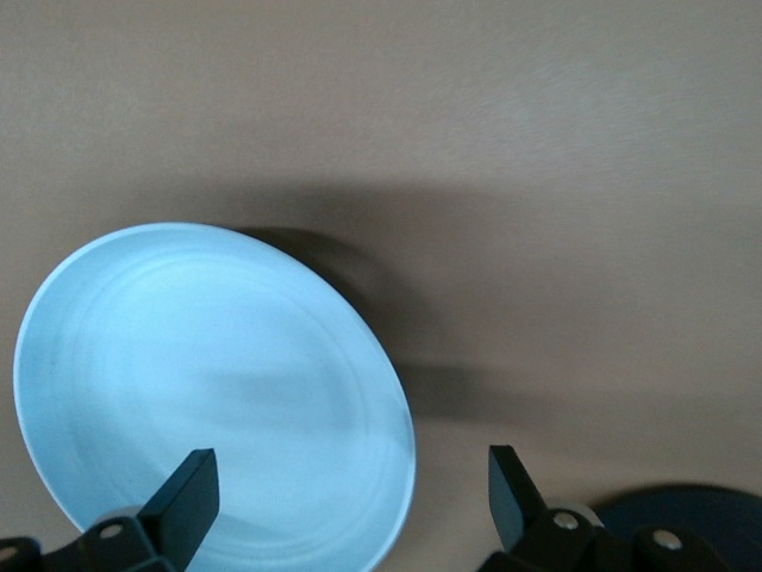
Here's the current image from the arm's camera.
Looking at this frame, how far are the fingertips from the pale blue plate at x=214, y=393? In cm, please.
I estimate 10.3 cm.

